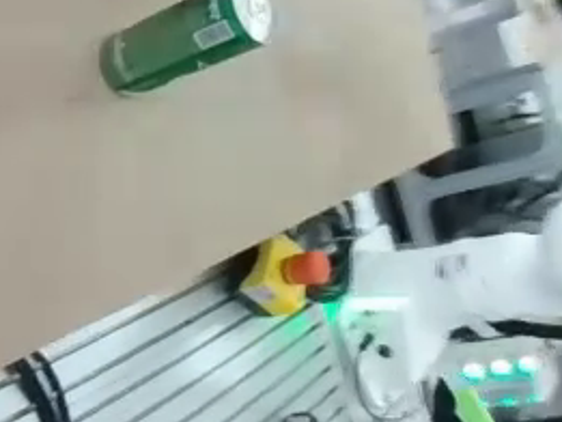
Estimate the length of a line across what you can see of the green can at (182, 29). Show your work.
Real size ~ 4.7 cm
Endpoints: (171, 6), (201, 68)
Apparent size = sqrt((201 - 171)**2 + (68 - 6)**2) = 69 px
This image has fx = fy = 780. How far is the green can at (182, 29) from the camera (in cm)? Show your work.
Depth = focal length * real size / apparent size = 780 * 4.7 / 69 = 53.1 cm
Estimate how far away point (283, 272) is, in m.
0.761
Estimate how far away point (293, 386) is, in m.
0.917
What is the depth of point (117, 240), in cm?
56.0
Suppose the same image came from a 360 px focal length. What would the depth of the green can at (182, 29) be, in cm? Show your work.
Depth = focal length * real size / apparent size = 360 * 4.7 / 69 = 24.5 cm
